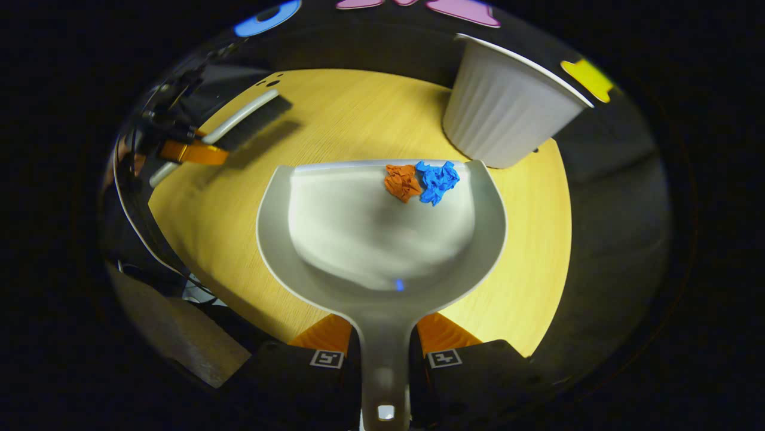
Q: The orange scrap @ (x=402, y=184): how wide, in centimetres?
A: About 3.1 cm
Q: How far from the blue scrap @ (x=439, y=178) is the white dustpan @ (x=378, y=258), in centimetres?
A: About 10.3 cm
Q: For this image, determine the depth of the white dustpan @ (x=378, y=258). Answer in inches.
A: About 6.4 in
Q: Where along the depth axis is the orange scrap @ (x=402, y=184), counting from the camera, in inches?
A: About 7.0 in
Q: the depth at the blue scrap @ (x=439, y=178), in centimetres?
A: About 17.7 cm
